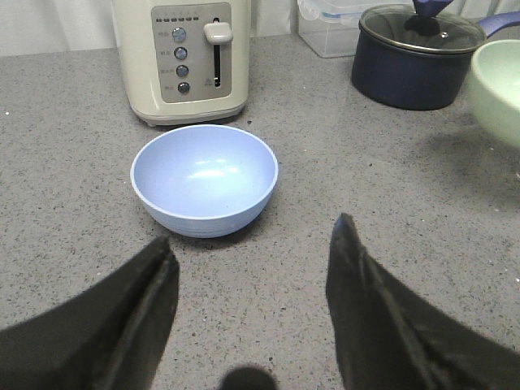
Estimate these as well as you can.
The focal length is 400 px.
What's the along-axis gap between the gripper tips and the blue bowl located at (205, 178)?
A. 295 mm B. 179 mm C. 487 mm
A
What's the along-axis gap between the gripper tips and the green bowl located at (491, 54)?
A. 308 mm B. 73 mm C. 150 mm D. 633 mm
A
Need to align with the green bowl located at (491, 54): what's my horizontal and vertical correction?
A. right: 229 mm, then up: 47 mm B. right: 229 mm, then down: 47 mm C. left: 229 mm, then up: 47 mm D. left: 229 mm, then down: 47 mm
A
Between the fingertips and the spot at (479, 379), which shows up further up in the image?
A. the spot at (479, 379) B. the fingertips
B
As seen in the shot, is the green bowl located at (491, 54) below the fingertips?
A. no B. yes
A
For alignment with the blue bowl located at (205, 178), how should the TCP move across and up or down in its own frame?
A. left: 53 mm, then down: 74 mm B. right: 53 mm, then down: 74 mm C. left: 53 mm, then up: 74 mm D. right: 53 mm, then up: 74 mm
A
